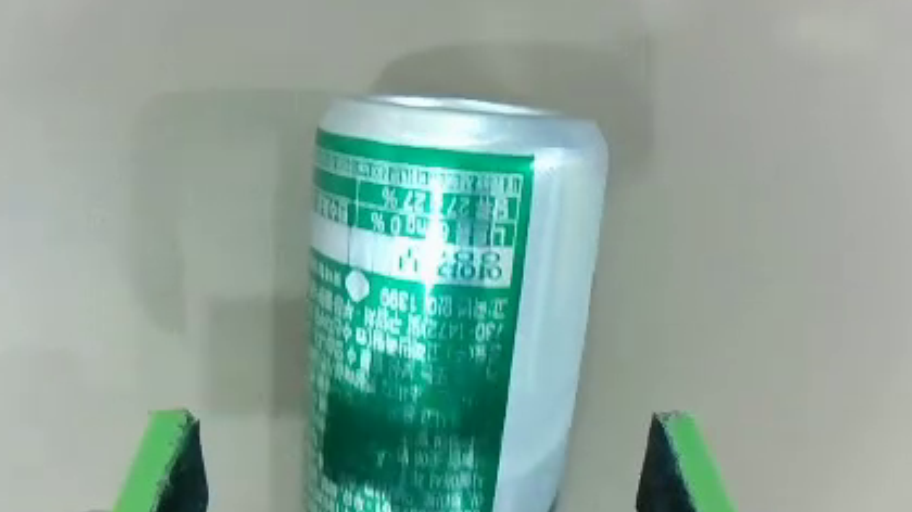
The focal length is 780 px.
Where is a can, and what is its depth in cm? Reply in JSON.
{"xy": [457, 207], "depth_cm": 11.6}
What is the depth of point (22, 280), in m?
0.16
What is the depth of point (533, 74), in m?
0.16
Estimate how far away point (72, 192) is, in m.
0.16
